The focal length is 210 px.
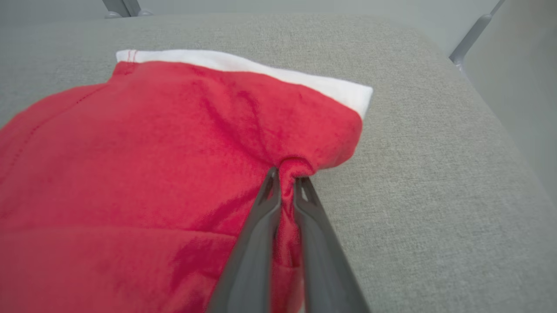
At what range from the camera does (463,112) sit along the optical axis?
20.2 cm

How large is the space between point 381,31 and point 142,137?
291 millimetres

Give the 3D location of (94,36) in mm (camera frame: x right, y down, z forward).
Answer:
(-195, -126, 220)

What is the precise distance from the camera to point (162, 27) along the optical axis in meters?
0.234

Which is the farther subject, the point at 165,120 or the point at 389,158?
the point at 389,158

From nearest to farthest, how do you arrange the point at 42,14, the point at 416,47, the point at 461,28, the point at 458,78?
1. the point at 458,78
2. the point at 416,47
3. the point at 42,14
4. the point at 461,28

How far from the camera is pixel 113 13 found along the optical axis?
0.478 meters

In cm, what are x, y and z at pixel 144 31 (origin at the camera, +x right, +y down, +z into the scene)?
(-14.4, -13.4, 22.8)

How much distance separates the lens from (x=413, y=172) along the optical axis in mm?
160

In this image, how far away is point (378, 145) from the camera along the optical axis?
0.556ft

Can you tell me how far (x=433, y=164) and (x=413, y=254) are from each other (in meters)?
0.074

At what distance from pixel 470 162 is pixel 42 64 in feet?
1.274

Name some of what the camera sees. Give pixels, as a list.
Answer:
- red garment (152, 165)

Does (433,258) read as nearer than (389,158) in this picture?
Yes

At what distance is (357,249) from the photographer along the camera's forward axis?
0.130m

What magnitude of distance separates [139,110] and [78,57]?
134mm

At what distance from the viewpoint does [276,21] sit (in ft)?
0.842

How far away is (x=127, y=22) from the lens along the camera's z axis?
23.9 cm
